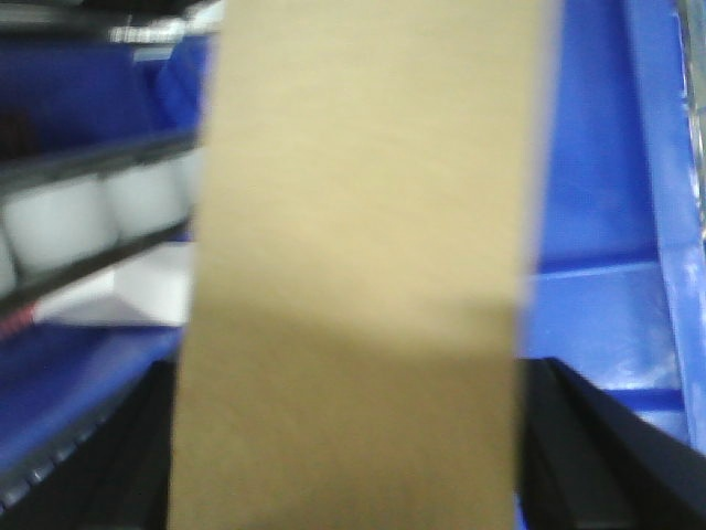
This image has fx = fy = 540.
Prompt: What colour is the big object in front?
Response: Tan or light brown

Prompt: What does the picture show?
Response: A blurry, plain tan object like a cardboard box is held up close between dark gripper fingers, with blue plastic surfaces behind it.

Prompt: How far into the scene is the cardboard box at pixel (364, 255), counting from the camera? Answer in a sentence.
Response: The depth is 84 mm.

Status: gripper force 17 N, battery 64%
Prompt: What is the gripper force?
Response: 17 N

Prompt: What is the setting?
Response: It looks like the inside of a blue plastic bin or tote, with some white items off to the left.

